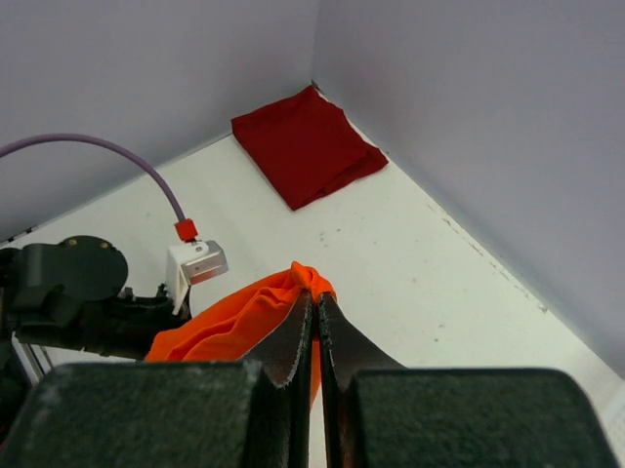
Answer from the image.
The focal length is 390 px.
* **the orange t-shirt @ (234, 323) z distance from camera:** 16.0cm
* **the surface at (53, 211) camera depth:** 69.6cm
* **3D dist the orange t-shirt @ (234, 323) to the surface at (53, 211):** 70.8cm
